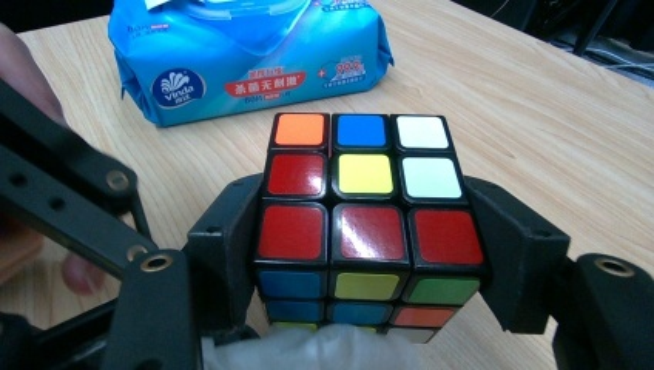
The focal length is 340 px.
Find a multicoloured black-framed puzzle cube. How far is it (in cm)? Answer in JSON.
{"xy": [369, 258], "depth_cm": 7.0}
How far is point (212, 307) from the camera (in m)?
0.065
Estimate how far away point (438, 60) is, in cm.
33.3
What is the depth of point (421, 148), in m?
0.089
